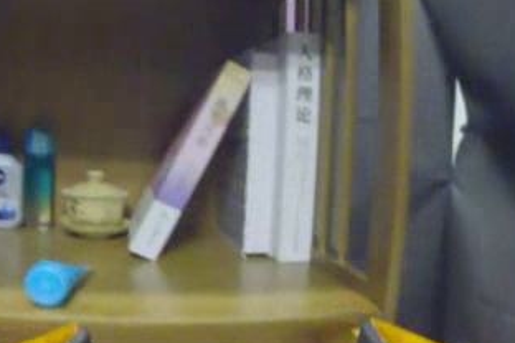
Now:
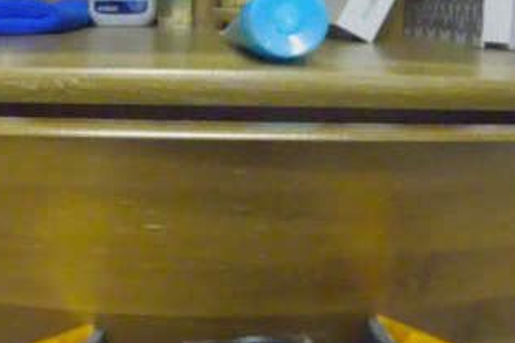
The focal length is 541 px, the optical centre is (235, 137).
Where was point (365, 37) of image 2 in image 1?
[151, 258]
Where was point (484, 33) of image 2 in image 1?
[246, 249]
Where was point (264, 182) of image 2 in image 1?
out of view
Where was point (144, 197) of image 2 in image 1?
out of view
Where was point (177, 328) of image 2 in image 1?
out of view
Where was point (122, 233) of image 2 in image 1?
out of view
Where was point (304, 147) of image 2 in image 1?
out of view
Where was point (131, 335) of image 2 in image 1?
out of view
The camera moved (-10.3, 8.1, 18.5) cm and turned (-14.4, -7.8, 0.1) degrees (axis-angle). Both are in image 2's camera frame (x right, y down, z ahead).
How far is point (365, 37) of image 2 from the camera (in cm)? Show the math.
Same point in image 1: (151, 258)
Lens distortion: too large to triangulate
Estimated depth ≈ 36.1 cm
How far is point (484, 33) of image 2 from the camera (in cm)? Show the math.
Same point in image 1: (246, 249)
Lens distortion: too large to triangulate
Estimated depth ≈ 37.7 cm
